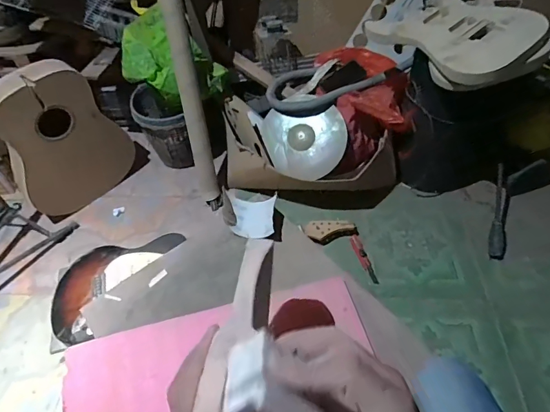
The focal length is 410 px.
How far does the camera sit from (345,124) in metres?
1.30

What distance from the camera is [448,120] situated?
1.23 meters

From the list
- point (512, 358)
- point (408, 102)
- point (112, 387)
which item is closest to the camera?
point (112, 387)

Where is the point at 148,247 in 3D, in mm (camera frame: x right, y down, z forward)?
(-410, 134, 1326)

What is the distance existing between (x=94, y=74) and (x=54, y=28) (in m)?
0.23

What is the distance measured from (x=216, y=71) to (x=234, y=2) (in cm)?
36.8

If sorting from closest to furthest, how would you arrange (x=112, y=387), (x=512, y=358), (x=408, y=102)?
(x=112, y=387) < (x=512, y=358) < (x=408, y=102)

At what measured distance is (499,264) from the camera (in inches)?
49.88

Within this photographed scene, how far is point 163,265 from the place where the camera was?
85.1 cm

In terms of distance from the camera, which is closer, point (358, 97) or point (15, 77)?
point (15, 77)

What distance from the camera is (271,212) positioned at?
885 millimetres

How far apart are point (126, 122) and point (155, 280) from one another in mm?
1065

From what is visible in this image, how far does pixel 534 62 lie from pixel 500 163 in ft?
1.34

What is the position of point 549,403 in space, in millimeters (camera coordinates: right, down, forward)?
(682, 491, 1021)

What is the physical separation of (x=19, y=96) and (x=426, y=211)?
4.250ft

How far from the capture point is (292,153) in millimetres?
1331

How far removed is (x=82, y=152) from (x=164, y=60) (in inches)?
16.63

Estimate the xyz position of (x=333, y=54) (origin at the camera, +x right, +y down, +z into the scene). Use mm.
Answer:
(206, -533, 1405)

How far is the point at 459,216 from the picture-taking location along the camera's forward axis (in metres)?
1.35

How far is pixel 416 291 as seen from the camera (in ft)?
4.01

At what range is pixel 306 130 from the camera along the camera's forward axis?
1324 mm

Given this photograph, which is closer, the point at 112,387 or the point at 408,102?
the point at 112,387

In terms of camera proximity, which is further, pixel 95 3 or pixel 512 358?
pixel 95 3
